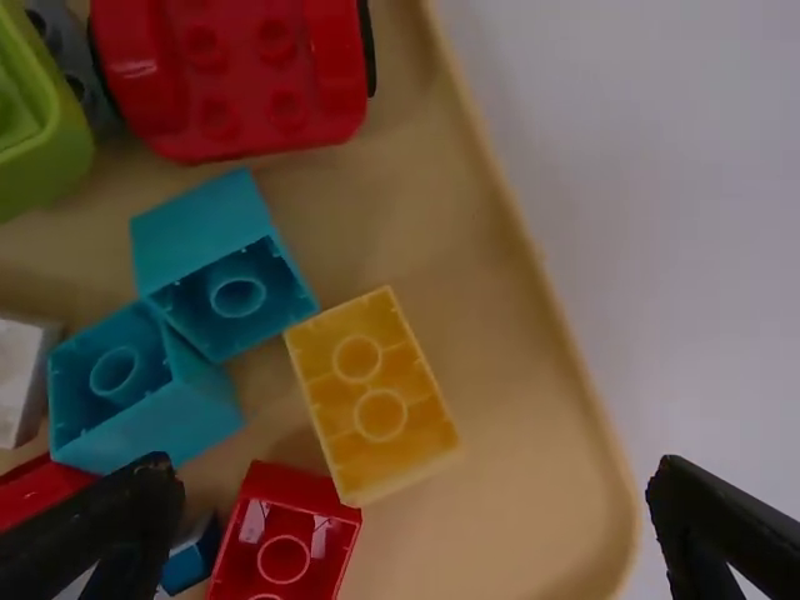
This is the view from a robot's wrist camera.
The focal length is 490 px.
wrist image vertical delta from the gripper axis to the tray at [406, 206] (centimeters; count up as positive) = +3.5
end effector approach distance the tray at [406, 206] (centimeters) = 7.1
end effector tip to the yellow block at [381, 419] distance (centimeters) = 2.9
